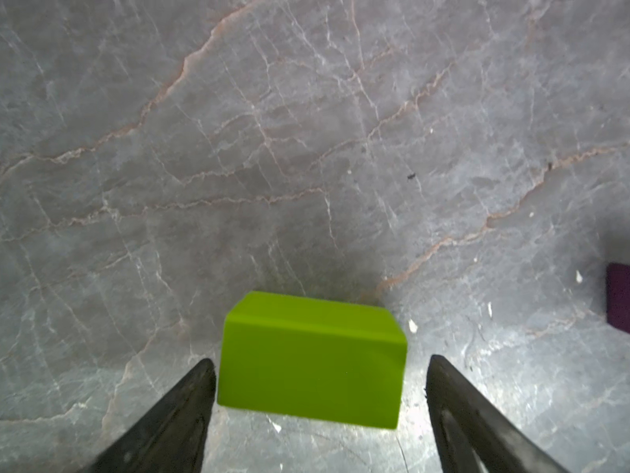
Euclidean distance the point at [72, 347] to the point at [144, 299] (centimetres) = 3.8
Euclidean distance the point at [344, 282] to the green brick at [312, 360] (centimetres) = 3.6
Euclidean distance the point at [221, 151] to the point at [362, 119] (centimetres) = 6.0
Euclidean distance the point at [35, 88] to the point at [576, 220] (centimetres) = 23.2
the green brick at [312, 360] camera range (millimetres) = 82
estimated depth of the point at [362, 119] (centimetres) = 10.7
